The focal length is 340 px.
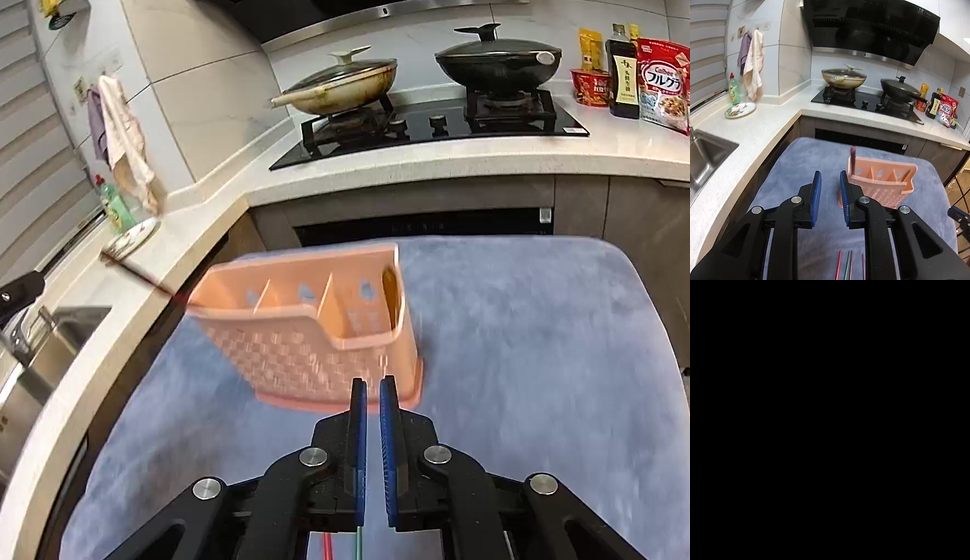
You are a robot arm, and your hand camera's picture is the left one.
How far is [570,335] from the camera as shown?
302 mm

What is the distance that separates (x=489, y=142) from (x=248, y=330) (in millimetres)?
593

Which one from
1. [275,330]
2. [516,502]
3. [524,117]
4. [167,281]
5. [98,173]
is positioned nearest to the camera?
[516,502]

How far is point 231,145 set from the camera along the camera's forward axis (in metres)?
0.930

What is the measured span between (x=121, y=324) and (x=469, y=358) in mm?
537

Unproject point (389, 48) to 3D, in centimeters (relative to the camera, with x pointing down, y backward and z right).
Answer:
(-77.6, -94.6, 13.0)

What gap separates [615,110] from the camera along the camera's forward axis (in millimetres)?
606

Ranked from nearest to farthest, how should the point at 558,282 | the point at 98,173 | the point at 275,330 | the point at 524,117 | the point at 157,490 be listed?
the point at 275,330, the point at 157,490, the point at 558,282, the point at 524,117, the point at 98,173

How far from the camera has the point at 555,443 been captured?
228 millimetres

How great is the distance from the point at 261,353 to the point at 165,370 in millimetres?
267

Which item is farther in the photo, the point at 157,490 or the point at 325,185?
the point at 325,185

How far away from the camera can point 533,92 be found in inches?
25.96

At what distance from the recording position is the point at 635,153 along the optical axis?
444 millimetres

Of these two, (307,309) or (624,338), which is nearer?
(307,309)

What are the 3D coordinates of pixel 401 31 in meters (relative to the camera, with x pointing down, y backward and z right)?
(-0.821, -0.893, 0.162)

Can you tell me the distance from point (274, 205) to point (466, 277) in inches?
20.20

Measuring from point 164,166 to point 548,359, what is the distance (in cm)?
93.7

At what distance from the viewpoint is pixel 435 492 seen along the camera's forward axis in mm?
65

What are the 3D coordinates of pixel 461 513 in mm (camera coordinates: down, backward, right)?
(46, -54, 23)

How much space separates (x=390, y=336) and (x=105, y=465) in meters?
0.439

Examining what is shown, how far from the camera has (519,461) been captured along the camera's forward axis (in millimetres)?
229

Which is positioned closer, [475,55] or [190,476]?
[190,476]

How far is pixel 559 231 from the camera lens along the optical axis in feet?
2.002
